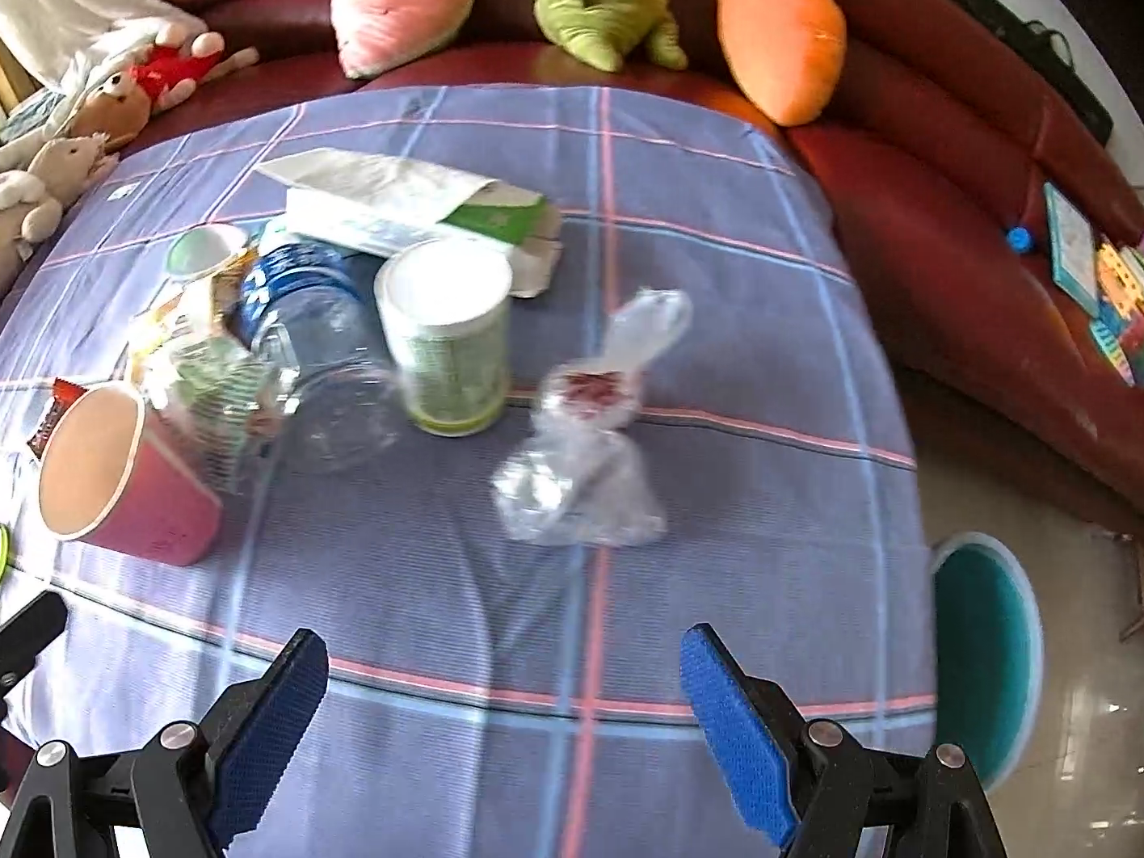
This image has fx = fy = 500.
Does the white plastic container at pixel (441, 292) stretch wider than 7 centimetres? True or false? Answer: False
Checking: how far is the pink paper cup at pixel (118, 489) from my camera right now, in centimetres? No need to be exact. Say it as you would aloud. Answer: Fifteen centimetres
